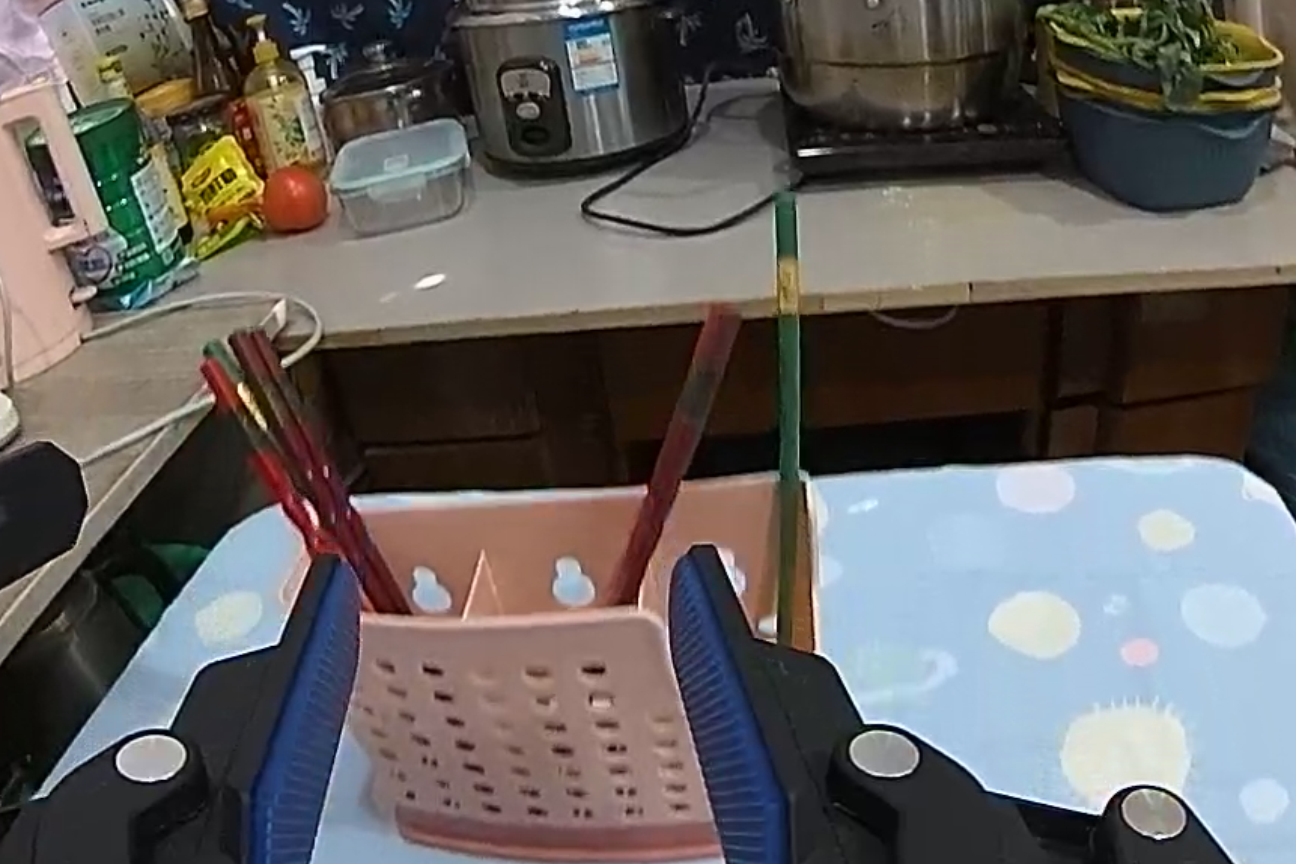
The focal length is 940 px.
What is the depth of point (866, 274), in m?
0.68
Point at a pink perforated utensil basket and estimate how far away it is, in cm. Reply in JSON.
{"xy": [520, 720], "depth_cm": 30.9}
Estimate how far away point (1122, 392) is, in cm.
76.2
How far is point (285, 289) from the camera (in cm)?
89.2
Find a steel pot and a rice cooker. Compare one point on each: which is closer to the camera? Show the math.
Steel pot: at (386, 95), depth ≈ 114.4 cm
Rice cooker: at (562, 27), depth ≈ 91.4 cm
Compare the depths: 91.4 < 114.4
Answer: rice cooker
